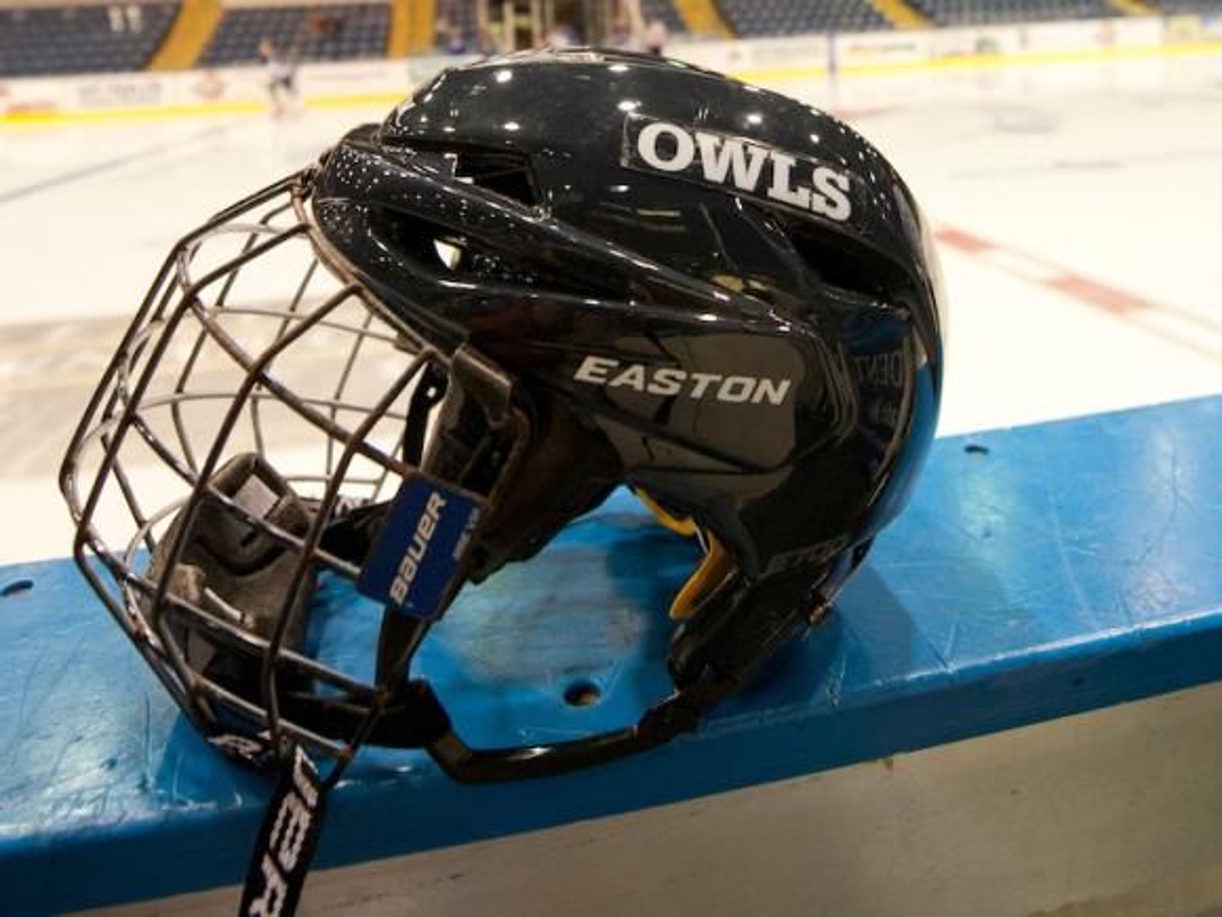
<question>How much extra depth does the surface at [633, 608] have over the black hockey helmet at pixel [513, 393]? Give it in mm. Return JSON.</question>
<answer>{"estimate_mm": 183}</answer>
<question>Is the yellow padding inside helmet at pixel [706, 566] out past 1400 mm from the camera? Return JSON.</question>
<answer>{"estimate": false}</answer>
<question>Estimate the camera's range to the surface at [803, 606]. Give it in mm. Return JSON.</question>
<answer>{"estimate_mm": 569}</answer>
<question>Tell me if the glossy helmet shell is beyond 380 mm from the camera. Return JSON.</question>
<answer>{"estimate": true}</answer>
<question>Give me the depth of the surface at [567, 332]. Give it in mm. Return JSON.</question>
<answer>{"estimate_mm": 487}</answer>
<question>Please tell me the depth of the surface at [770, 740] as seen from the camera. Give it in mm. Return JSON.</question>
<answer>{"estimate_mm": 590}</answer>
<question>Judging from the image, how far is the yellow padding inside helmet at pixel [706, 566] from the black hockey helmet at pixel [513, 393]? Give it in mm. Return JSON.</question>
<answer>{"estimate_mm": 158}</answer>
